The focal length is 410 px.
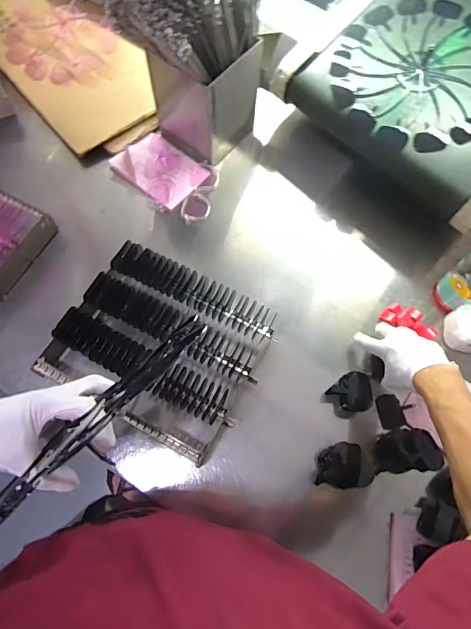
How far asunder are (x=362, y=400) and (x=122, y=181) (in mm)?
655

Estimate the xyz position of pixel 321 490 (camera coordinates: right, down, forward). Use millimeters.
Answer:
(190, 388, 906)

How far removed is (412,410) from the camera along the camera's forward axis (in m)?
0.688

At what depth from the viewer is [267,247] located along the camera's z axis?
0.828 meters

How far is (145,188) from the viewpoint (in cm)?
84.5

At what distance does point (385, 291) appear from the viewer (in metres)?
0.783

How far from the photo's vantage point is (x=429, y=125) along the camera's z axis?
76.1 centimetres

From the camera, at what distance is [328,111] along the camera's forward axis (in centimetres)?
81.5

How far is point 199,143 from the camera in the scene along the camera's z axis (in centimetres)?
87.6

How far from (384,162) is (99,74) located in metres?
0.658

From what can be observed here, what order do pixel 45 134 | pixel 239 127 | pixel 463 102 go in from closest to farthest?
1. pixel 463 102
2. pixel 239 127
3. pixel 45 134

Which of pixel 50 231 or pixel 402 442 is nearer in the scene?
pixel 402 442

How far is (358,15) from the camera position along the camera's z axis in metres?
0.827

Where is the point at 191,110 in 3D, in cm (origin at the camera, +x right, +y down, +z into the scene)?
(-9.4, -43.1, 86.7)

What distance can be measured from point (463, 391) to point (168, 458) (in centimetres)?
79.6

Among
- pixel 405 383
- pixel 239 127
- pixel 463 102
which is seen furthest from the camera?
pixel 239 127

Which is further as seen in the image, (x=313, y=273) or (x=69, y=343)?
(x=313, y=273)

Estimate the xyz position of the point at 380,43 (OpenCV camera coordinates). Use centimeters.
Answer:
(28.5, -53.2, 80.7)

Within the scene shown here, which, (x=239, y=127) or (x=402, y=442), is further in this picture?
(x=239, y=127)

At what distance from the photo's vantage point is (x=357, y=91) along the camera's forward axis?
79.0 centimetres

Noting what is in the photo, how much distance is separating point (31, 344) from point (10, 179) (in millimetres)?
474

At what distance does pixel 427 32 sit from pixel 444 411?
74.3 cm

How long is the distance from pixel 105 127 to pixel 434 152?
2.217ft
